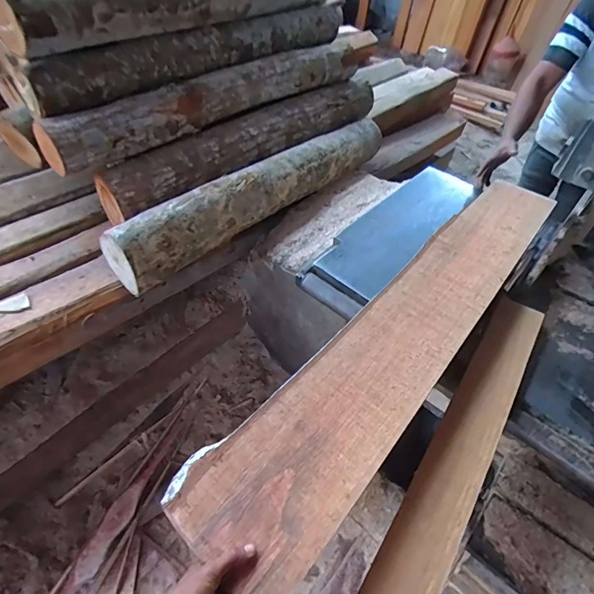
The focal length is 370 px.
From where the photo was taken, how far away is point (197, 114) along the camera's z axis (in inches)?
42.11

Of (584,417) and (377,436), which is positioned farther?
(584,417)

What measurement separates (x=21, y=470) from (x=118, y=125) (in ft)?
3.13

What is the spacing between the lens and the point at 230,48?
111.2 cm

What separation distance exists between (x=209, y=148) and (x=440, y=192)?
28.15 inches

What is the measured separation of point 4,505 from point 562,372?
1.44m

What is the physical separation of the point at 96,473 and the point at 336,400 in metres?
1.05

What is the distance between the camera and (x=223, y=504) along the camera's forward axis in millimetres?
499

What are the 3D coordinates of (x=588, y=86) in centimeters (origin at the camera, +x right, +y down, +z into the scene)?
(95.2, -68.6, 121.7)

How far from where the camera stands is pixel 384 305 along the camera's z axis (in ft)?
2.42

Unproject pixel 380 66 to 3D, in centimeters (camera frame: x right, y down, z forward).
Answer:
(44.8, -123.8, 200.2)

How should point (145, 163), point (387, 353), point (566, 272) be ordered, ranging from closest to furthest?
point (387, 353)
point (566, 272)
point (145, 163)

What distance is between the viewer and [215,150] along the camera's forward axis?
1097mm

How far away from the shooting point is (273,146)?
1238 millimetres

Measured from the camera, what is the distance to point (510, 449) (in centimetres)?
95.5

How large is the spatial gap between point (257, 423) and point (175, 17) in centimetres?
101.2

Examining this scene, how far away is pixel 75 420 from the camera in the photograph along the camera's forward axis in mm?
1081

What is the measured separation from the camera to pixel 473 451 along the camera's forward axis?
2.065ft

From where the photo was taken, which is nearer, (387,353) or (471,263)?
(387,353)

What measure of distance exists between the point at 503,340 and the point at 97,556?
4.081 feet

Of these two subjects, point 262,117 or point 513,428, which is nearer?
point 513,428

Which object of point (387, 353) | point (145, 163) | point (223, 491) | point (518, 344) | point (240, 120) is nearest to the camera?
point (223, 491)

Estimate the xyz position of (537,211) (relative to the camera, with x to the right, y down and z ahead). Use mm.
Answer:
(610, -218, 947)
